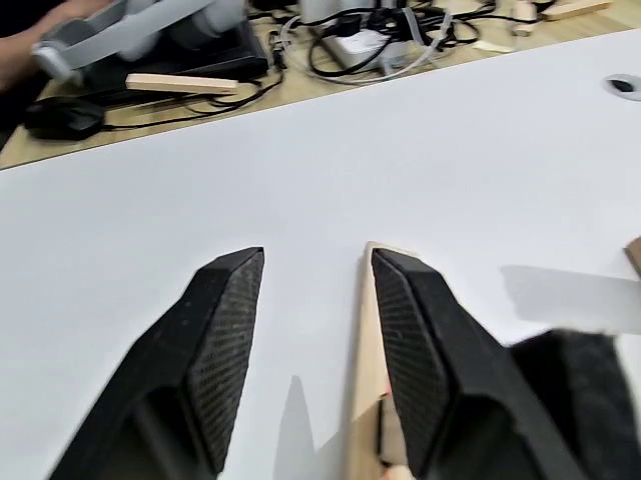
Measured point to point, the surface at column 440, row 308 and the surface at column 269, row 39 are 21.0 inches apart.
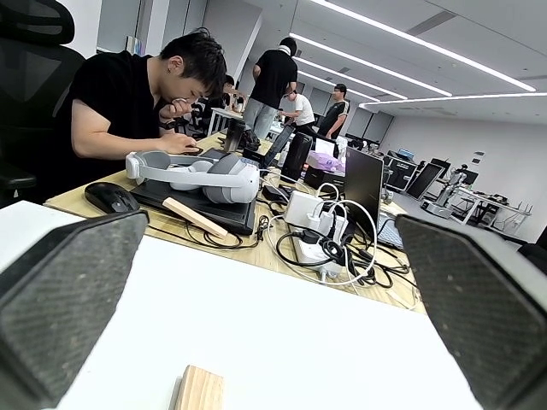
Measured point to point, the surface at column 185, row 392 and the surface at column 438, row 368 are 13.5 inches apart.
